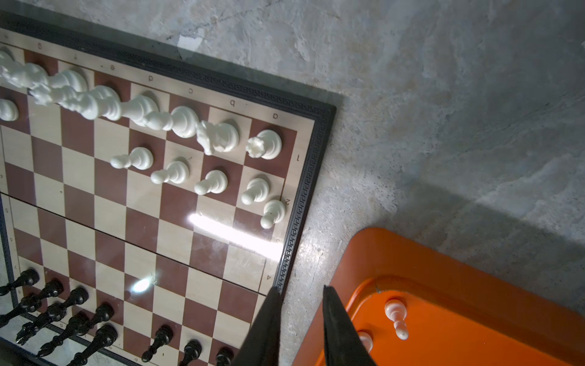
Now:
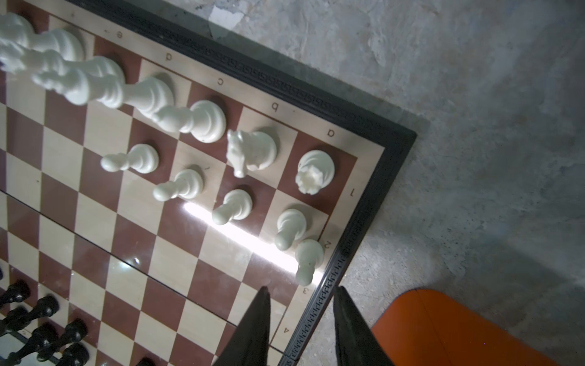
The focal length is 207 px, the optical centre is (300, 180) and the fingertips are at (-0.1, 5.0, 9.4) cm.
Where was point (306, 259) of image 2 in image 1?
[272, 215]
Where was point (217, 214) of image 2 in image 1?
[197, 185]
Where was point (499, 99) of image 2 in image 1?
[393, 72]
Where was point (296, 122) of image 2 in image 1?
[249, 112]
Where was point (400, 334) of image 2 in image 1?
[358, 268]
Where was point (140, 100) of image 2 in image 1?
[133, 112]
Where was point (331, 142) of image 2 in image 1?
[276, 123]
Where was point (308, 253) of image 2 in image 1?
[273, 210]
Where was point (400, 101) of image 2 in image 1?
[325, 85]
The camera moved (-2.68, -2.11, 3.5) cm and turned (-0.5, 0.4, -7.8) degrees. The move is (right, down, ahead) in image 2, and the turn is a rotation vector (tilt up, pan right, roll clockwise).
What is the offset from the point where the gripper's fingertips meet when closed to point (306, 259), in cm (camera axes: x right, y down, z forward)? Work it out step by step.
In image 1: (272, 215)
Lens distortion: small
Without the rotation = (272, 215) rotated by (0.5, -0.4, 7.8) degrees = (266, 209)
Disparity in y = 209 - 259 = -50 px
Pixels from centre = 209 - 180 = 29 px
Depth = (focal length * move down - pixels from centre * move ahead) / disparity = (207 * (-2.11) - 29 * 3.5) / (-50) = (-436.77 - 101.5) / (-50) = -538.27 / (-50) = 10.8 cm
Right of the camera ≈ 0.3 cm
Down from the camera ≈ 3.9 cm
From the fingertips = (right, down, depth) - fingertips = (0.3, 3.9, 10.8) - (-0.1, 5.0, 9.4) = (0.4, -1.1, 1.4) cm
Would closing now pinch that exact spot? no
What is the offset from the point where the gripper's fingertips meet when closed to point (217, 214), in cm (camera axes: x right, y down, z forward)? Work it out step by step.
In image 1: (197, 185)
Lens distortion: small
Without the rotation = (197, 185) rotated by (0.5, -0.4, 7.8) degrees = (196, 169)
Disparity in y = 169 - 214 = -45 px
Pixels from centre = 169 - 180 = -11 px
Depth = (focal length * move down - pixels from centre * move ahead) / disparity = (207 * (-2.11) - (-11) * 3.5) / (-45) = (-436.77 - (-38.5)) / (-45) = -398.27 / (-45) = 8.9 cm
Right of the camera = (x - centre x) * depth / focal length = (217 - 300) * 8.9 / 207 = -3.6 cm
Down from the camera = (y - centre y) * depth / focal length = (214 - 180) * 8.9 / 207 = 1.5 cm
From the fingertips = (right, down, depth) - fingertips = (-3.6, 1.5, 8.9) - (-0.1, 5.0, 9.4) = (-3.5, -3.5, -0.5) cm
Would closing now pinch that exact spot? no
